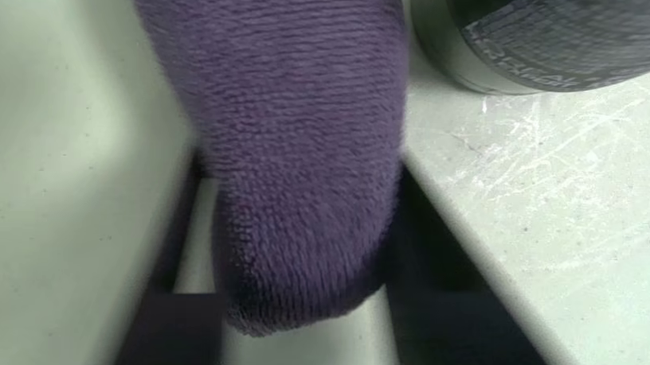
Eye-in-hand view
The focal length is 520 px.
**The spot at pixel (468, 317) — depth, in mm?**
Maybe 91 millimetres.

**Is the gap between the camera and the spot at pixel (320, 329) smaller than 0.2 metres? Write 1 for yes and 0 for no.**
1

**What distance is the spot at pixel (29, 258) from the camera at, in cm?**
It's roughly 12.9 centimetres from the lens.

